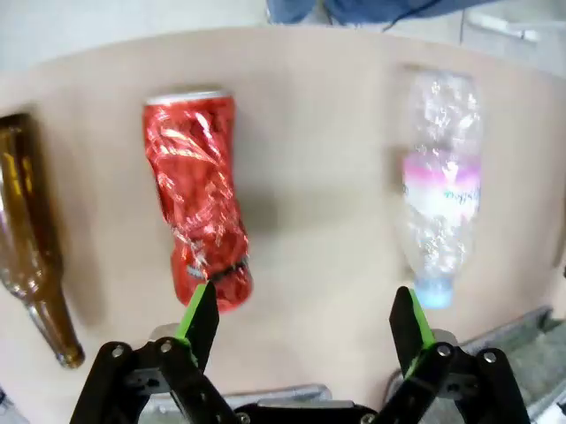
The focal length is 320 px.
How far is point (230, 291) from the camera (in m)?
0.184
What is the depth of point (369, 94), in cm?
19.8
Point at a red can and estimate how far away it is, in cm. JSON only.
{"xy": [189, 125], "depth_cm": 14.2}
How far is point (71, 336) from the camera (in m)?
0.202
